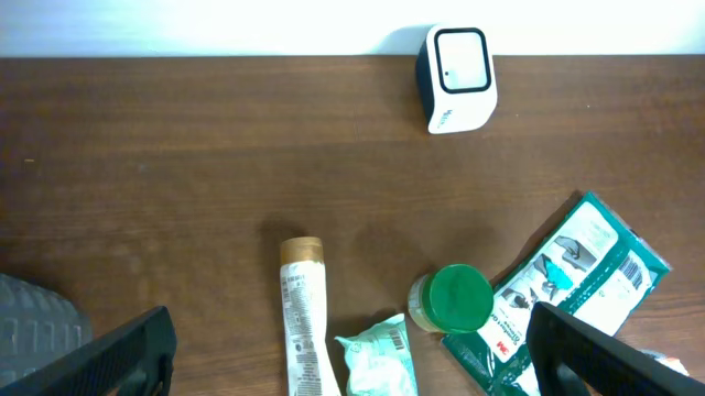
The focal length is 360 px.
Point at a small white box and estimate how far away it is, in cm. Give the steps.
Position in the image: (456, 81)
Endpoints: (448, 26), (463, 129)
Size in pixels = √((463 − 448)² + (129 − 26)²) = 104 px
True size ≈ 13.7 cm
Depth = focal length × true size / size in pixels = 360 × 13.7 / 104 = 47.4 cm
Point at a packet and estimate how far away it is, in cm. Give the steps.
Position in the image: (378, 352)
Endpoints: (347, 365), (410, 354)
Size in pixels = √((410 − 347)² + (365 − 354)²) = 64 px
True size ≈ 6.6 cm
Depth = focal length × true size / size in pixels = 360 × 6.6 / 64 = 37.1 cm
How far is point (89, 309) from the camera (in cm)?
37.9
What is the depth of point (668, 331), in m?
0.452
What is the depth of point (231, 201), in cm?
44.0
